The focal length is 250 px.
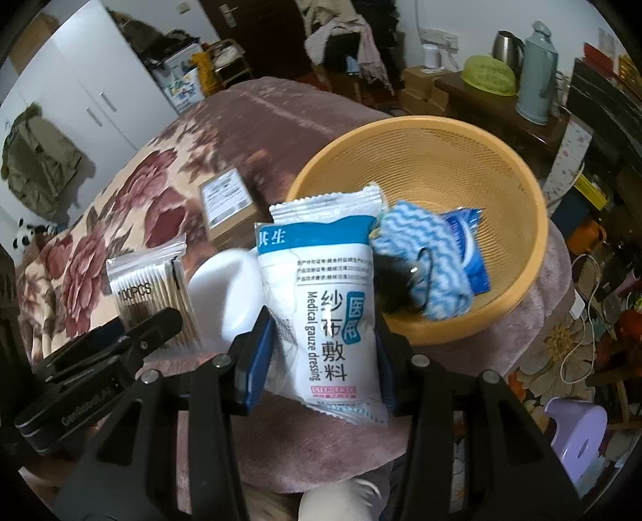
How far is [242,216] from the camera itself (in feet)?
1.149

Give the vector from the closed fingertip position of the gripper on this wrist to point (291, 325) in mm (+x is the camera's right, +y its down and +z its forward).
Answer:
(-11, -9, -34)

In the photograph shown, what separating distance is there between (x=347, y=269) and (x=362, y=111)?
0.574m

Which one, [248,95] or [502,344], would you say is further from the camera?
[248,95]

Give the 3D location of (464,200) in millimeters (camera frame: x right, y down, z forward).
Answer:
(197, -75, 283)

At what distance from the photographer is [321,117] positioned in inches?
20.00

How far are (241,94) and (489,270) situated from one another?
935mm

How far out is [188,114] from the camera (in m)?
0.949

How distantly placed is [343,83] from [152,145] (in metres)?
1.325

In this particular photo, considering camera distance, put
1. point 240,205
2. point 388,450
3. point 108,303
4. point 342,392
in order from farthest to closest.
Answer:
point 108,303
point 240,205
point 388,450
point 342,392

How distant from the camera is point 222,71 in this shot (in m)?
1.274

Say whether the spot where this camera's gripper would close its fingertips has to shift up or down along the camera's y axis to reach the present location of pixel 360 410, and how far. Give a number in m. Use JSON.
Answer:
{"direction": "down", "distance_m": 0.032}

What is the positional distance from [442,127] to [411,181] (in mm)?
94

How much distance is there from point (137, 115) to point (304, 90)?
4.404 ft

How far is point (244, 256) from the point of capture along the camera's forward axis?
0.214 m

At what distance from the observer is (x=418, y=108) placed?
3.947 ft

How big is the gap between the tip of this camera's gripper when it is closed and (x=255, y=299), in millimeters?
76

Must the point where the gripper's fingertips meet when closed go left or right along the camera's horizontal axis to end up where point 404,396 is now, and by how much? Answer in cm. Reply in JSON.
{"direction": "right", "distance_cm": 2.6}

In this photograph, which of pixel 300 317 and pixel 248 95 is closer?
pixel 300 317

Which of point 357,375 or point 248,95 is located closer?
point 357,375

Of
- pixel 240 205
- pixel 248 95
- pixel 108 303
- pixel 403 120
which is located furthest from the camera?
pixel 248 95

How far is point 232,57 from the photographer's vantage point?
121.0 centimetres

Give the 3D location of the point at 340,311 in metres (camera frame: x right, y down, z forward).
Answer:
(0.009, 0.021, 0.091)

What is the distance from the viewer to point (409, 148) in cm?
29.9

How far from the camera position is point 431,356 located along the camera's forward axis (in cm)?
23.0

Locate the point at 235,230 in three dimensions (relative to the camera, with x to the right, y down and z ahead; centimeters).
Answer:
(-12.1, -3.8, 35.0)
